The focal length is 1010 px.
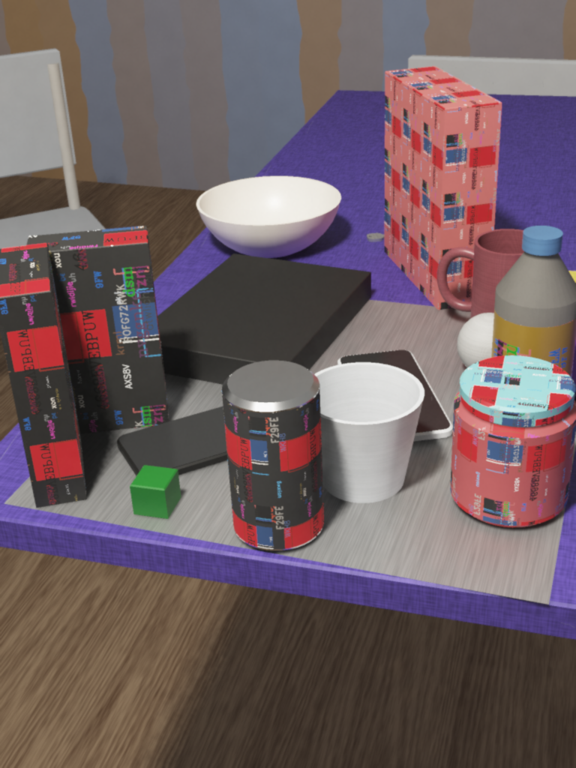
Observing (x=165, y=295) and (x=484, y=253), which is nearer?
(x=484, y=253)

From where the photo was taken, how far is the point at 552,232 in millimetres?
783

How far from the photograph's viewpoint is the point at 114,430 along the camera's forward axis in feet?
2.841

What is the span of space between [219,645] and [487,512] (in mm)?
1225

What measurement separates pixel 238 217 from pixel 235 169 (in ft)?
9.231

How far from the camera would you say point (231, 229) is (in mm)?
1130

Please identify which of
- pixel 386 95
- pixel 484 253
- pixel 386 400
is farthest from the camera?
pixel 386 95

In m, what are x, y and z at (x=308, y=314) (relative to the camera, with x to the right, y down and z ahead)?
(0.020, -0.067, 0.977)

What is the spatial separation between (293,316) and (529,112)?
2.928 ft

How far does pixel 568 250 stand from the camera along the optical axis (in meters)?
1.166

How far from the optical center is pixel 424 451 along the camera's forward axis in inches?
32.19

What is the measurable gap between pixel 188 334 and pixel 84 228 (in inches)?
62.72

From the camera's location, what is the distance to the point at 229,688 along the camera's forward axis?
1.761 m

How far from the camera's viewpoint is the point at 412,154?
1042 millimetres

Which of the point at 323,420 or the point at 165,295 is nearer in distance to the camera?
the point at 323,420

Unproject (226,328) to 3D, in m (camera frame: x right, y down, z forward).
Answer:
(-0.059, -0.053, 0.959)

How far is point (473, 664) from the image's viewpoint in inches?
70.31
